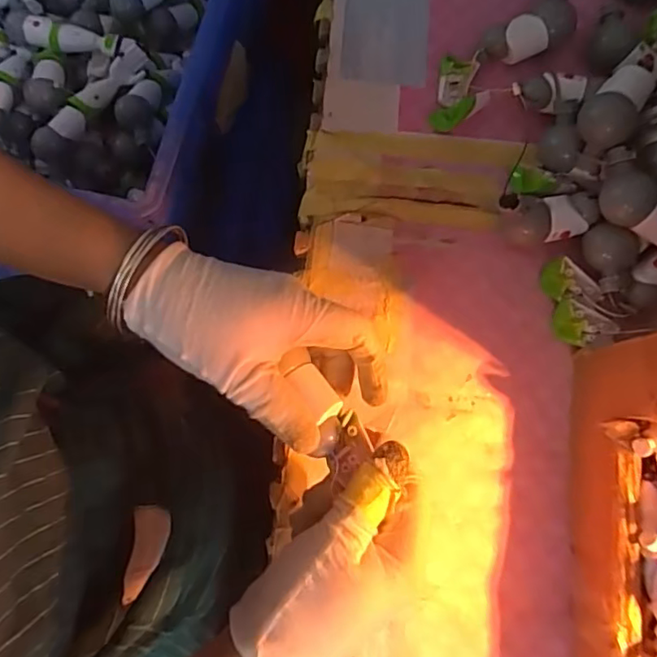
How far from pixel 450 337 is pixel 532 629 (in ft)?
0.62

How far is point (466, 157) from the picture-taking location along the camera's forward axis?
42.2cm

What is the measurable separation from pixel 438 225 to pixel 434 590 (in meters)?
0.24

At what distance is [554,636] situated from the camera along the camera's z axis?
0.37m

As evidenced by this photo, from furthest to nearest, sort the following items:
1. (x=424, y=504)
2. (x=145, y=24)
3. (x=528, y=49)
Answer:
1. (x=145, y=24)
2. (x=528, y=49)
3. (x=424, y=504)

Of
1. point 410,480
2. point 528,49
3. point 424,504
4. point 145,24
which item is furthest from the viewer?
point 145,24

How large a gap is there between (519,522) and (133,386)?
0.28 meters

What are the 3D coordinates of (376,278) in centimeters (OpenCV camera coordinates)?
(3.5, -3.7, 40.4)

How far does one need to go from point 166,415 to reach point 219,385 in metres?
0.16

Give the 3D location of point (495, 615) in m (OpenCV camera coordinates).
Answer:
(0.105, 0.178, 0.369)

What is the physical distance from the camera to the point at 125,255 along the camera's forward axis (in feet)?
0.94

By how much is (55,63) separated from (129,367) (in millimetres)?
388

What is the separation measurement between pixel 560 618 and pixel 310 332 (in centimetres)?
25.4

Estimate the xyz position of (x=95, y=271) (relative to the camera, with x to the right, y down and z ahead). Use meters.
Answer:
(-0.120, -0.030, 0.287)

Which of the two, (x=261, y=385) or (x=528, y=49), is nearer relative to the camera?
(x=261, y=385)

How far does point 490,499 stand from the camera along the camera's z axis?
382 mm

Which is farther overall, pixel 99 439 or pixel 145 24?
pixel 145 24

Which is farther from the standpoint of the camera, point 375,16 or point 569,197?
point 375,16

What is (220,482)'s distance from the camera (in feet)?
1.40

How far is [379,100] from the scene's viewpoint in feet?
1.42

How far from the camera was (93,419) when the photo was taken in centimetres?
39.3

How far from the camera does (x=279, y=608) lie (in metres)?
0.27

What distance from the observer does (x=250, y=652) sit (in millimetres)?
264
